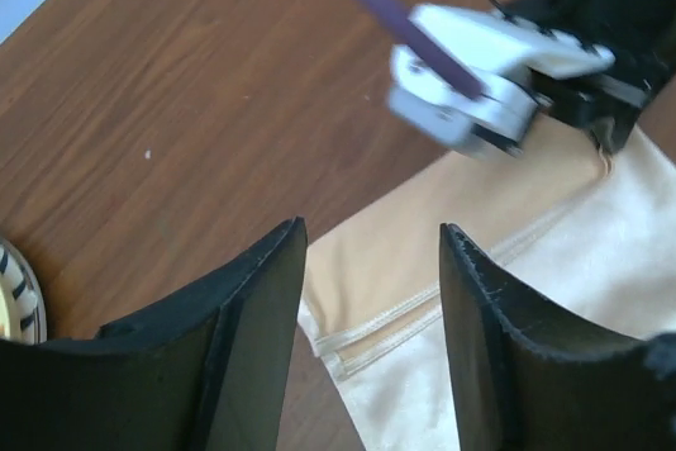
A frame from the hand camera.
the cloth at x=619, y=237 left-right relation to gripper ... Right
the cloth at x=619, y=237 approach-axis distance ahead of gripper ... 8 centimeters
